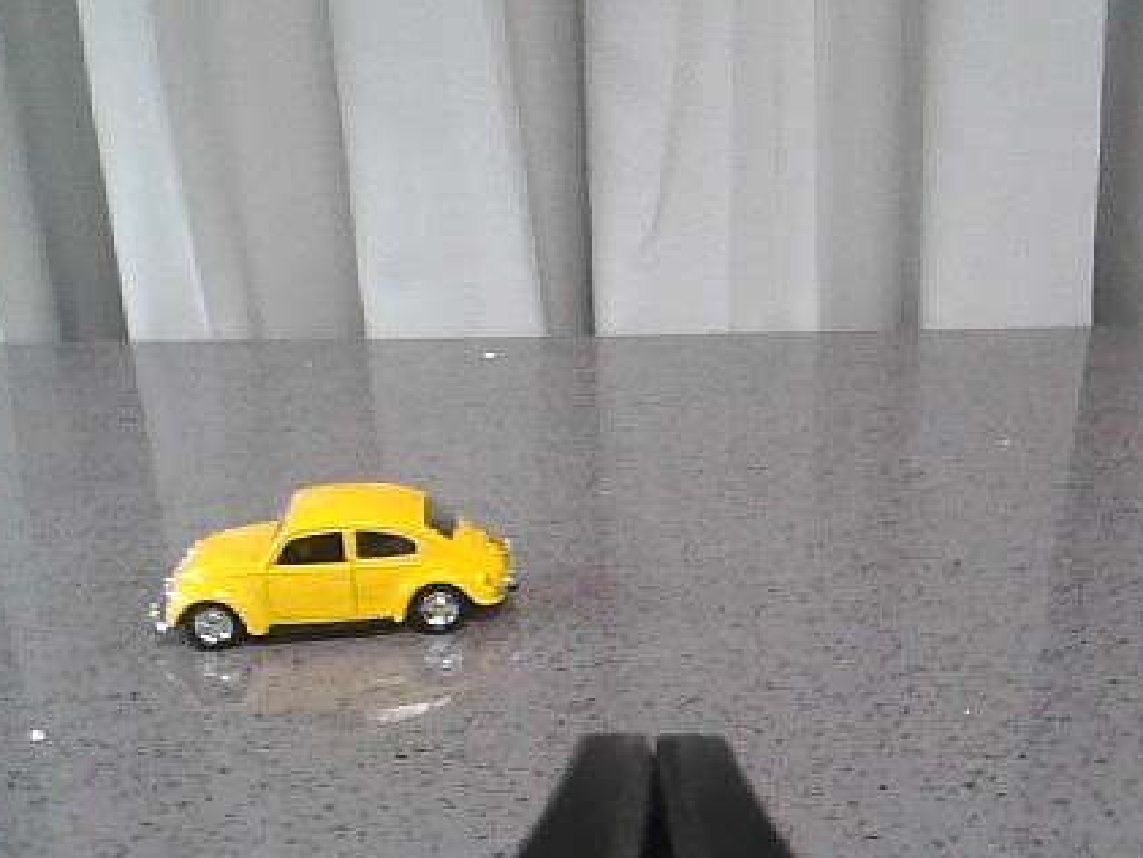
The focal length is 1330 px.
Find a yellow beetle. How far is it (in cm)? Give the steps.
Pixel: (362, 552)
Opposite edges: (174, 573), (510, 549)
Apparent size = √((510 - 174)² + (573 - 549)²) = 337 px
Actual size ≈ 10.4 cm
Depth = focal length × actual size / apparent size = 1330 × 10.4 / 337 = 41.0 cm
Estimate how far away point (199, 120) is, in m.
0.72
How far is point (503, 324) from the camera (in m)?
0.75
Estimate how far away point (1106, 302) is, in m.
0.76
